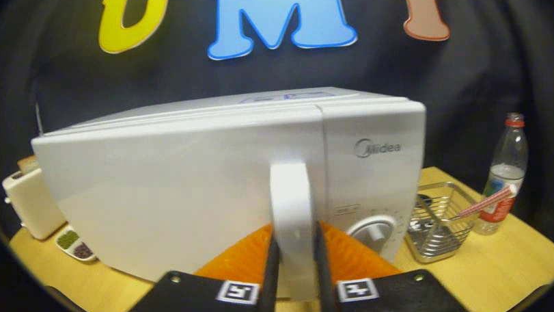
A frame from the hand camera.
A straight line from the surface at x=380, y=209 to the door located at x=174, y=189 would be 14 cm long.
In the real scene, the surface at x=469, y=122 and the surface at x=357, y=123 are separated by 52 cm, point to point.
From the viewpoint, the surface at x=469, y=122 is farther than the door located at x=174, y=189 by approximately 27 cm.
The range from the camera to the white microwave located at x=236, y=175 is 13 cm.
